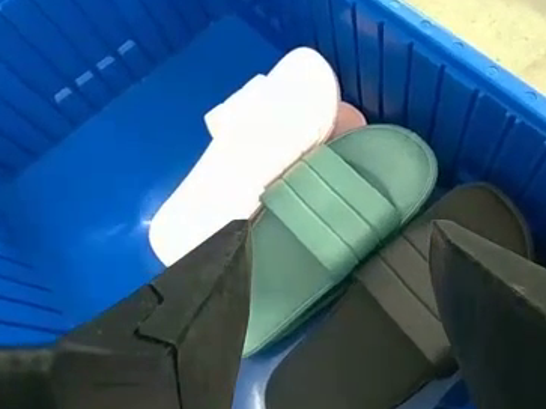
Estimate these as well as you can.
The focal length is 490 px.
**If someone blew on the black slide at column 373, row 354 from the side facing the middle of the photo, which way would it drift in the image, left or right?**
right

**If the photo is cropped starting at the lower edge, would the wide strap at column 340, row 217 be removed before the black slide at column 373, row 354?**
no

